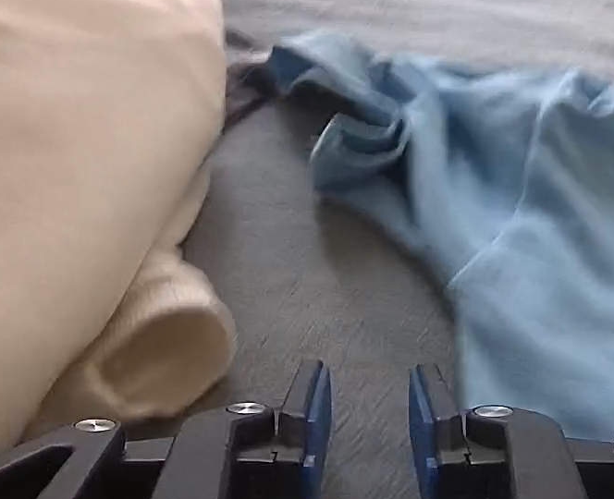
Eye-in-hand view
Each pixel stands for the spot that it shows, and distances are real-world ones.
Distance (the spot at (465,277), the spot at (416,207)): 0.04 metres
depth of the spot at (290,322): 0.20 metres
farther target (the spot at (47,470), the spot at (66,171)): The spot at (66,171)
